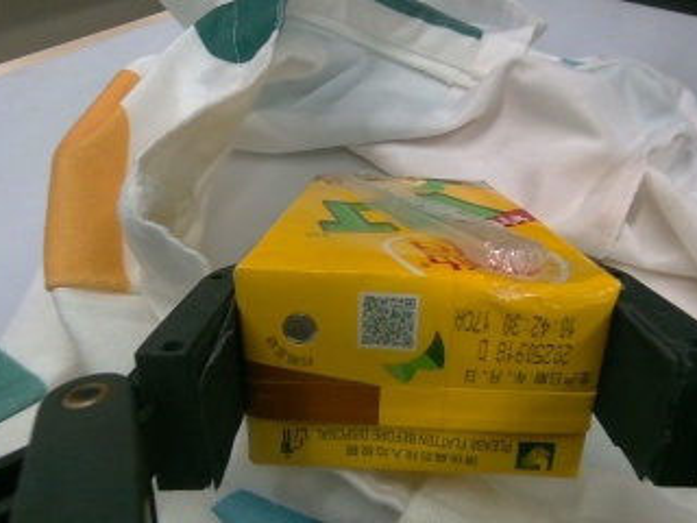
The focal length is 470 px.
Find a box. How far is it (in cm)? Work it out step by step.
Pixel: (425, 349)
Edges: (240, 317), (606, 332)
Size in pixels = √((606 - 240)² + (332 - 317)²) = 366 px
True size ≈ 5.8 cm
Depth = focal length · true size / size in pixels = 470 · 5.8 / 366 = 7.4 cm
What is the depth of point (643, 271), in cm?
17.6
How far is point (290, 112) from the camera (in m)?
0.234
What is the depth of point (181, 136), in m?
0.131
